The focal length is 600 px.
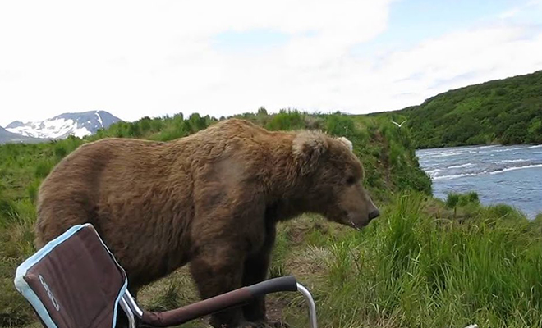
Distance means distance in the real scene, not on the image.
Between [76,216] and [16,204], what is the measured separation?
3.97m

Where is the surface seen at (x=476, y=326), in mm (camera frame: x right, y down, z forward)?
(1182, 936, 3430)

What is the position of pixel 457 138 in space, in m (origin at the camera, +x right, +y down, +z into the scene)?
(11.42, -1.58, 36.50)

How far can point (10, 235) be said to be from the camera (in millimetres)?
6480

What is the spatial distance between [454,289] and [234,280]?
5.40 feet

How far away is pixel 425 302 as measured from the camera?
167 inches

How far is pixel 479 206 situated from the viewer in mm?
9203

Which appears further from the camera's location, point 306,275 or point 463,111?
point 463,111

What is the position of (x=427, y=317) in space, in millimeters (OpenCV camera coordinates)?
(1069, 1052, 4078)

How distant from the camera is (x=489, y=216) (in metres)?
6.77

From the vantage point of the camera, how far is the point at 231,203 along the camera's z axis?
386 cm

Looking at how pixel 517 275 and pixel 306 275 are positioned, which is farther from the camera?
pixel 306 275

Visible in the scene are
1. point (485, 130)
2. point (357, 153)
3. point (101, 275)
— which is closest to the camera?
point (101, 275)

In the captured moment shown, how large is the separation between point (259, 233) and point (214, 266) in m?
0.39

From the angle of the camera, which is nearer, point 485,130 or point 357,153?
point 357,153

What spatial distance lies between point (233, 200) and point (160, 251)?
0.62m

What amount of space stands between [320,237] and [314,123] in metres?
3.89

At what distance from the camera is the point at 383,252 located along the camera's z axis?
15.7ft

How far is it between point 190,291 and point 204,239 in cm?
161

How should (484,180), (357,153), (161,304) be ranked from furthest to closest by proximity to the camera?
(484,180)
(357,153)
(161,304)

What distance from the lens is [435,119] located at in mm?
44000

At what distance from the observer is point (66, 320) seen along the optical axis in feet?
7.27

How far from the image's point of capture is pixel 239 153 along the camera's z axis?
4.08 meters
